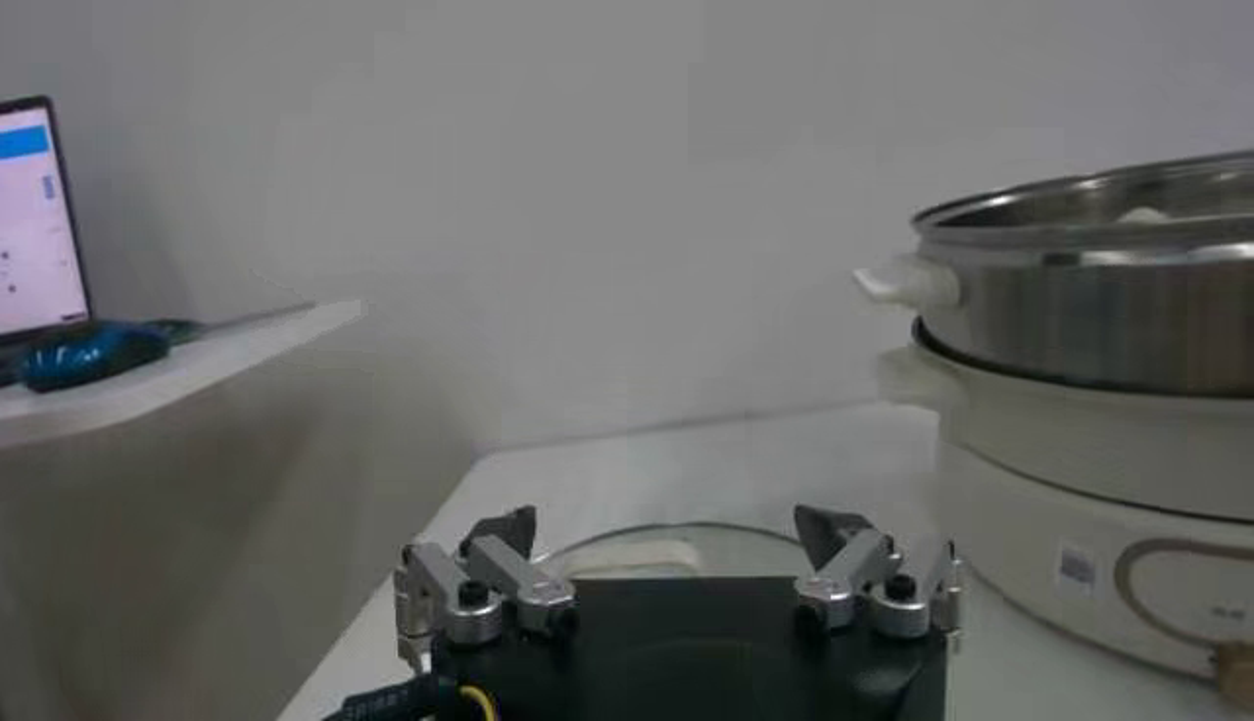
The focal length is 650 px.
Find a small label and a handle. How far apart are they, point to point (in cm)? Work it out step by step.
Small label: pixel (1078, 567), depth ≈ 31.7 cm
Handle: pixel (916, 285), depth ≈ 35.5 cm
Gap across the image ≈ 15.9 cm
Depth gap = 35.5 - 31.7 = 3.8 cm
Distance = √(gap across the image² + depth gap²) = √(15.9² + 3.8²) = 16.3 cm
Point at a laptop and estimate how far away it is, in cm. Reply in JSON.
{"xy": [46, 300], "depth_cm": 65.7}
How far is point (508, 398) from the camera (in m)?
0.754
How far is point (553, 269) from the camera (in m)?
0.709
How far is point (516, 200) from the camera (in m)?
0.693
